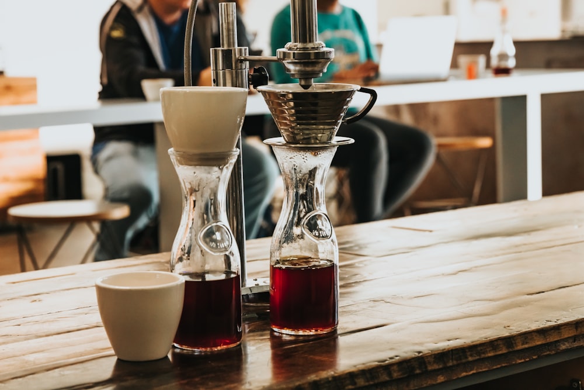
<question>What's the camera depth reading for the metal cone dripper located at (312, 110)?
A: 233 cm
B: 143 cm</question>
<answer>B: 143 cm</answer>
<question>I'm curious how wide the laptop located at (417, 49) is.
A: 50 cm
B: 32 cm</question>
<answer>B: 32 cm</answer>
<question>At what distance from the camera does the laptop located at (417, 49) appear?
A: 405 cm
B: 585 cm</question>
<answer>A: 405 cm</answer>
<question>Which is nearer in depth, the blue jeans located at (144, 193) or the white ceramic dripper located at (203, 117)?
A: the white ceramic dripper
B: the blue jeans</question>
<answer>A: the white ceramic dripper</answer>
